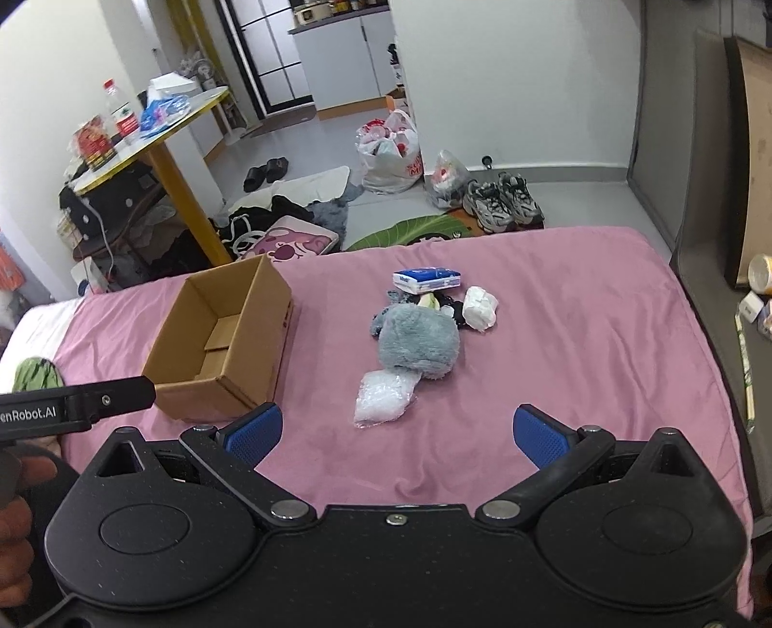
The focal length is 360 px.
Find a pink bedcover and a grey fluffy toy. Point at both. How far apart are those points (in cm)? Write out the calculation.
Pink bedcover: at (596, 336), depth ≈ 35.5 cm
Grey fluffy toy: at (419, 338), depth ≈ 33.6 cm
Difference in the image plane ≈ 20.0 cm
Depth difference = 35.5 - 33.6 = 1.9 cm
Total distance = sqrt(difference in the image plane^2 + depth difference^2) = sqrt(20.0^2 + 1.9^2) = 20.1 cm
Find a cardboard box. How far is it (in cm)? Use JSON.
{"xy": [213, 363], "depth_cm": 46.2}
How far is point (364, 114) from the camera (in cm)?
215.7
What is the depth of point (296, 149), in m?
2.006
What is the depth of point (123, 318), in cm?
58.9
